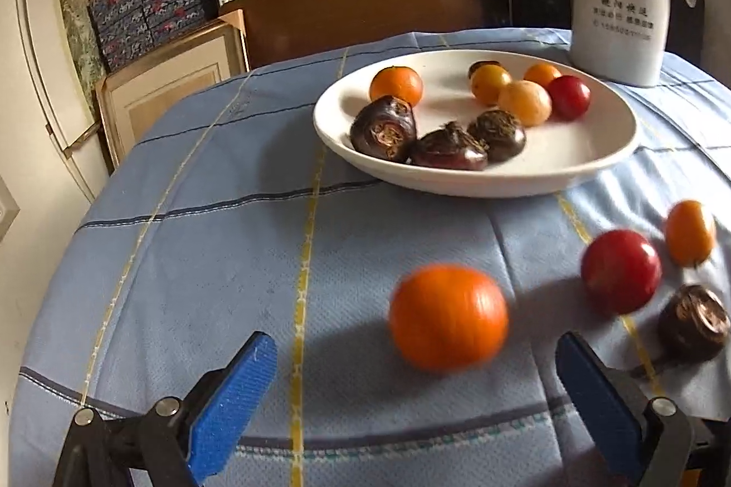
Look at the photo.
Query: Give me the width of the orange fruit at (449, 319), please. Use inches. Just the number.
Result: 1.7
Query: Out of the white plate and the red fruit at (619, 266), which one is the farther away?
Result: white plate
